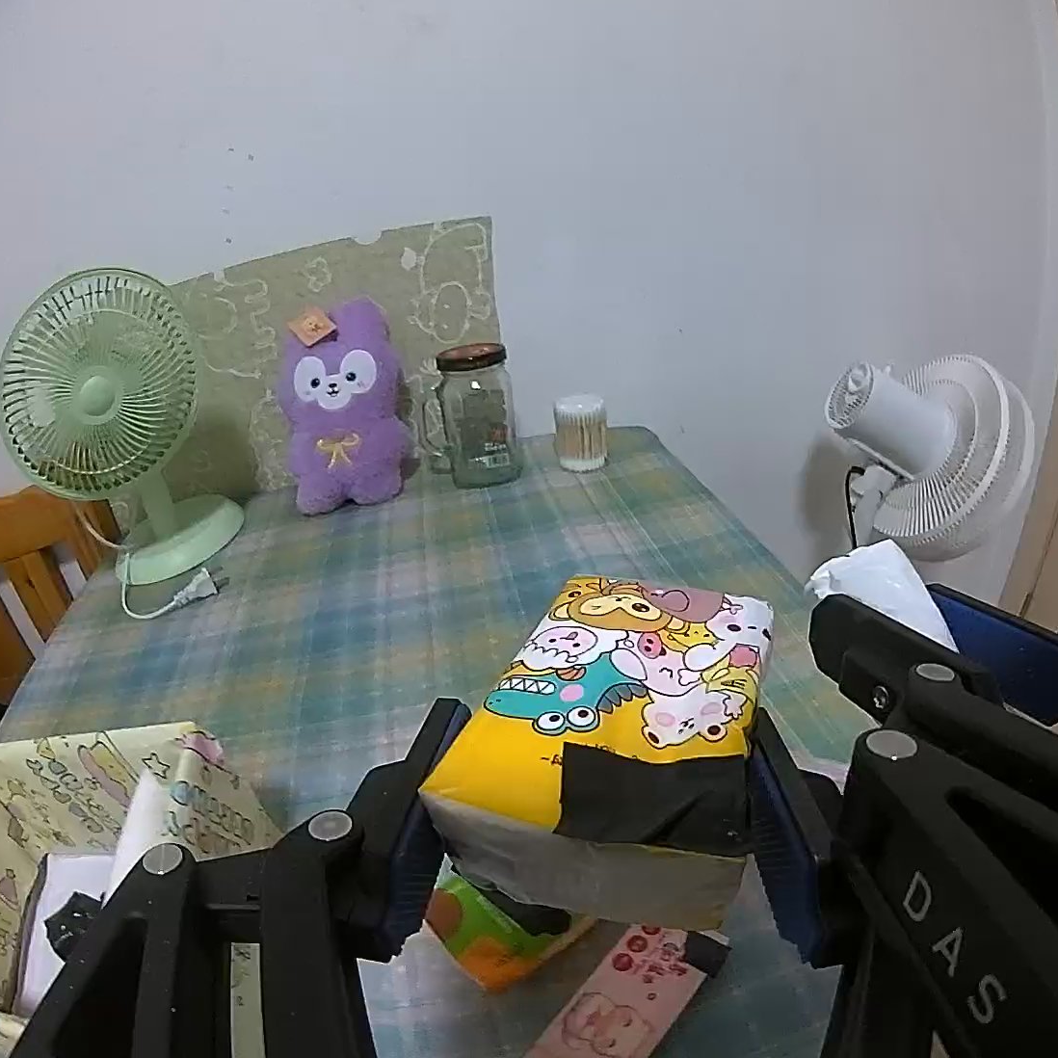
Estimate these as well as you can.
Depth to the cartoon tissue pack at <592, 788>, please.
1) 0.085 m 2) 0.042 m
1

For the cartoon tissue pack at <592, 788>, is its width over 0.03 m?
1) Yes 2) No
1

